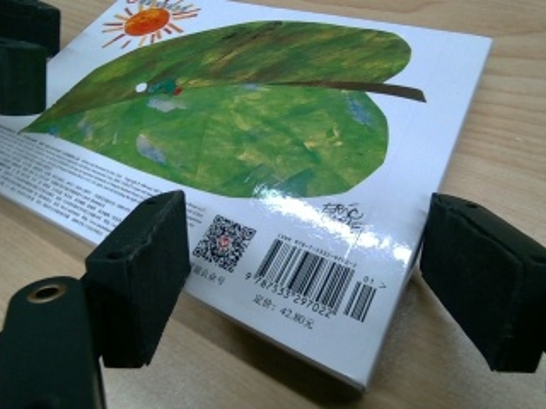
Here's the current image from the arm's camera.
Depth reading at the surface at (33, 179) (cm)? Number only.
12.9
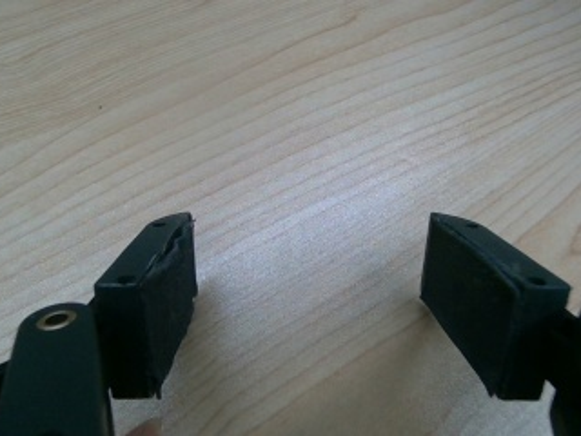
Depth reading at the surface at (258, 60) (cm)? Number only.
16.2
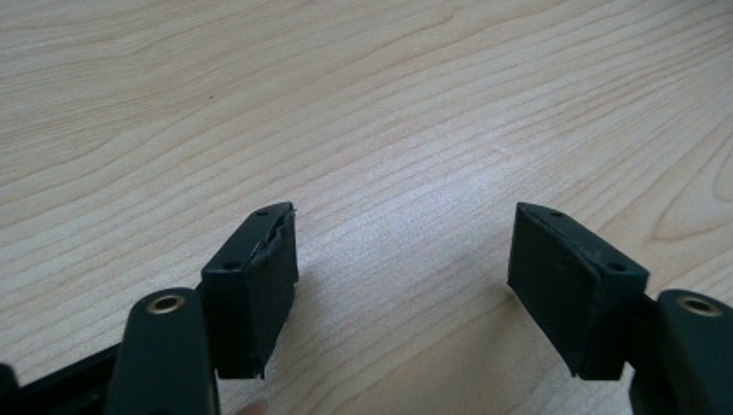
Depth reading at the surface at (465, 232) (cm)? Number only.
11.8
